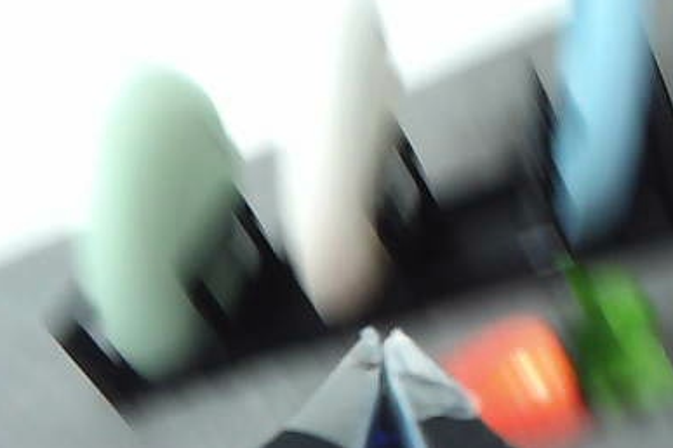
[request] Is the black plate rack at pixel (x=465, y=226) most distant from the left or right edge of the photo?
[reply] left
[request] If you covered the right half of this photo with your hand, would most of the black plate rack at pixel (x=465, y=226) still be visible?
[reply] no
